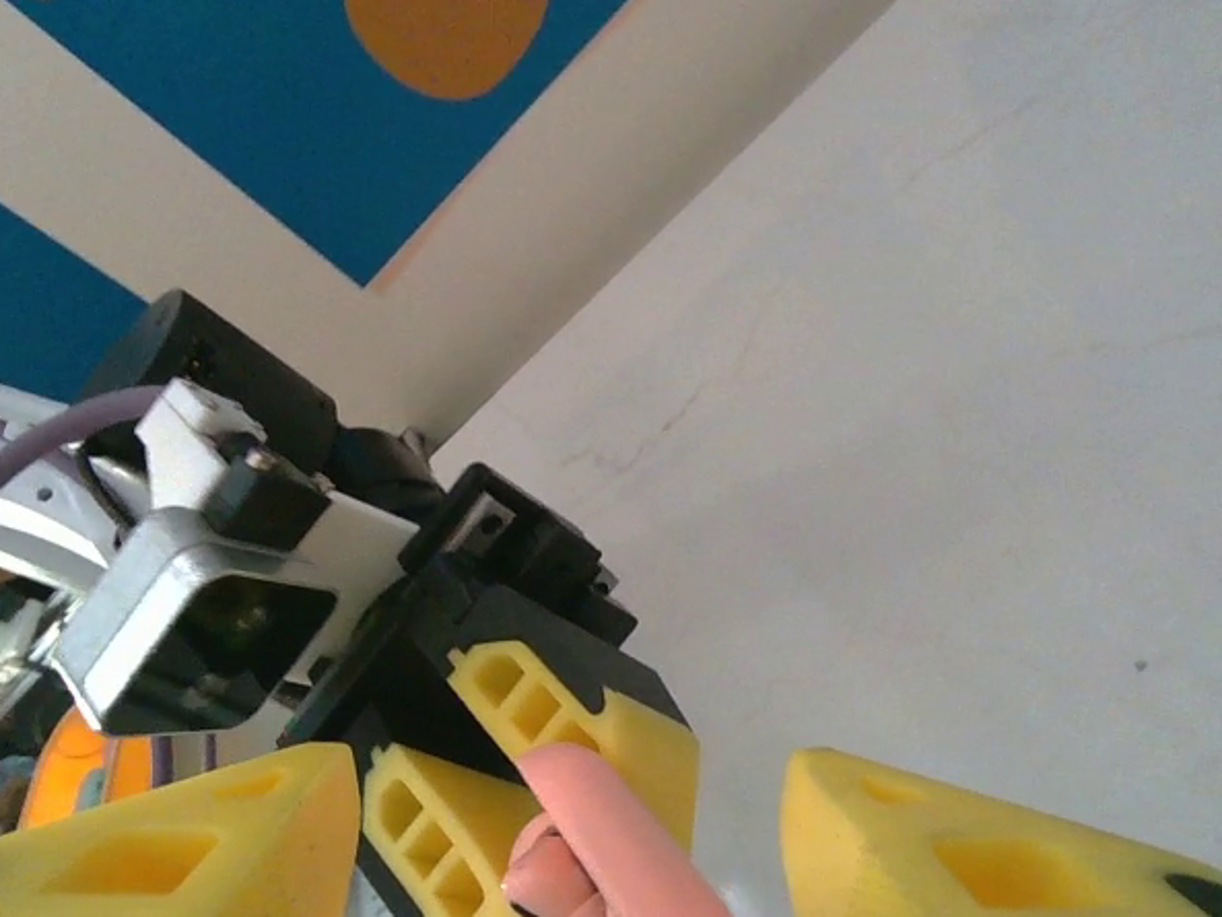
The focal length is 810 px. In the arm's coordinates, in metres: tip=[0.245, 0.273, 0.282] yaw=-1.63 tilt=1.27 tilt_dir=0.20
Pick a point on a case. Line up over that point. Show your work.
Case: pixel (625, 872)
Where the gripper would land: below the image
Offset right in the image ≈ -0.019 m
Offset up in the image ≈ 0.002 m
Image right, in the arm's axes = (cos(yaw), sin(yaw)) = (cos(-1.63), sin(-1.63)) = (-0.059, -0.998)
Image up, in the arm's axes = (-sin(yaw), cos(yaw)) = (0.998, -0.059)
Move = offset right · image right + offset up · image up = -0.019 · (-0.059, -0.998) + 0.002 · (0.998, -0.059) = (0.003, 0.019) m
Target = tip + move = (0.245, 0.273) + (0.003, 0.019) = (0.248, 0.292) m
Distance to move = √(0.003² + 0.019²) = 0.019 m
Lined up before moving (within 0.02 m)? 0.019 < 0.02, so yes
